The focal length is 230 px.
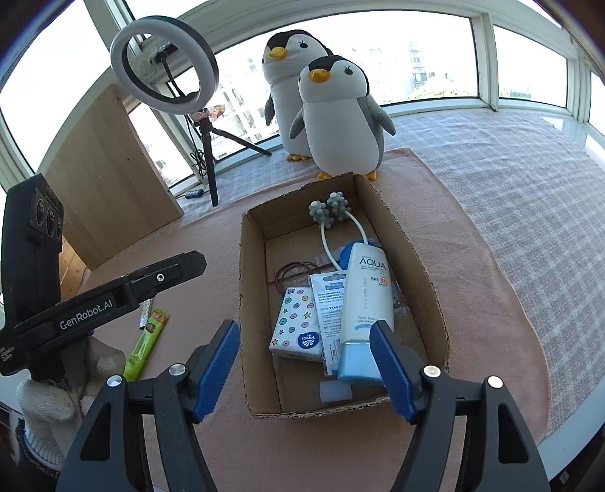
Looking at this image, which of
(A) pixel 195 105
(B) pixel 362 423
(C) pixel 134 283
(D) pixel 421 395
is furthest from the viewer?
(A) pixel 195 105

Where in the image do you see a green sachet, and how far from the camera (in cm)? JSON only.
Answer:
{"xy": [145, 346], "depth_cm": 29.9}

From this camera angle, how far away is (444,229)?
263 mm

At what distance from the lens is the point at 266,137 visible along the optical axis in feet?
1.83

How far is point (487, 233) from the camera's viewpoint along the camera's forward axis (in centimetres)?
23.8

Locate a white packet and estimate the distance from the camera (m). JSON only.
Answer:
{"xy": [328, 299], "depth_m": 0.226}

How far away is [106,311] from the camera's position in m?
0.08

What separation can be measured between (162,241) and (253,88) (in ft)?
1.42

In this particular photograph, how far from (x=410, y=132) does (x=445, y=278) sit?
14.86 inches

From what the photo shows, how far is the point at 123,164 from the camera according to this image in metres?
0.40

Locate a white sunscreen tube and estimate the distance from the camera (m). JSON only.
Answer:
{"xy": [365, 302], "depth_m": 0.188}

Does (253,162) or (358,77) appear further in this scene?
(253,162)

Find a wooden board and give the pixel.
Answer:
[106, 178]

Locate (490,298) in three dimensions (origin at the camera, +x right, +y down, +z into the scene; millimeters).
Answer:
(206, 39, 194)

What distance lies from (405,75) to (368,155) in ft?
1.33

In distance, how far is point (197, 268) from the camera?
153 mm

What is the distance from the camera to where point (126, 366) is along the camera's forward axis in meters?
0.27

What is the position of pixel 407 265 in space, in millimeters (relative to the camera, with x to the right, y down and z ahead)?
(100, 2, 209)

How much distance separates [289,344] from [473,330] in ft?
0.62

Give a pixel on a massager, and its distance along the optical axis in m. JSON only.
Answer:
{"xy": [318, 211], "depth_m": 0.286}

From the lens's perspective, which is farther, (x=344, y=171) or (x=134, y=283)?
(x=344, y=171)

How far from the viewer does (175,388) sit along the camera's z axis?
0.06 meters

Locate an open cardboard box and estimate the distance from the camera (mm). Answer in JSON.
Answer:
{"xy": [427, 287], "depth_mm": 177}
